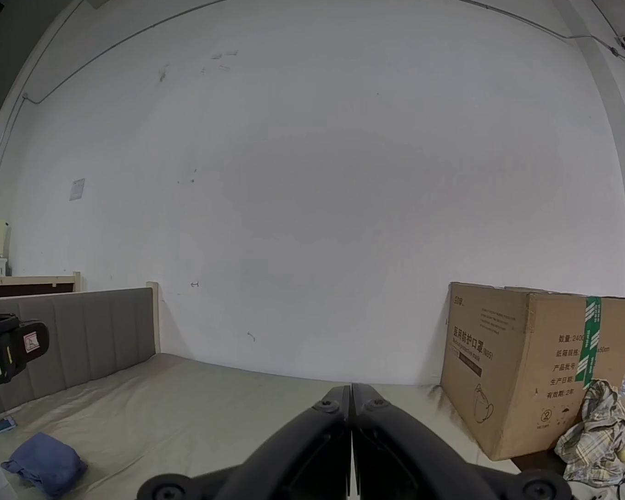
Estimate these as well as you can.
Operator: How far is the spot at (x=338, y=259) from me, looking through this camera (m)? Format: JSON
Robot: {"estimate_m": 1.157}
Operator: What's the range from the camera to the spot at (x=535, y=219) (m)? Format: JSON
Robot: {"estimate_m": 0.985}
Operator: Camera distance of the spot at (x=460, y=246) (m)? Format: JSON
Robot: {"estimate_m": 1.058}
Operator: Range to the spot at (x=378, y=179) (m)? Format: JSON
Robot: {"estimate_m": 1.154}
Operator: How far is the spot at (x=251, y=186) from where the picture was taken (m)? Format: JSON
Robot: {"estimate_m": 1.264}
Operator: The spot at (x=428, y=66) — depth (m)? Format: JSON
Robot: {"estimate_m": 1.158}
Operator: Along the viewing direction, how far away is the spot at (x=490, y=160) (m)? Format: JSON
Robot: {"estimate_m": 1.056}
Operator: The spot at (x=428, y=66) is how far from the spot at (x=460, y=246) (m)? Format: JSON
Robot: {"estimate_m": 1.050}
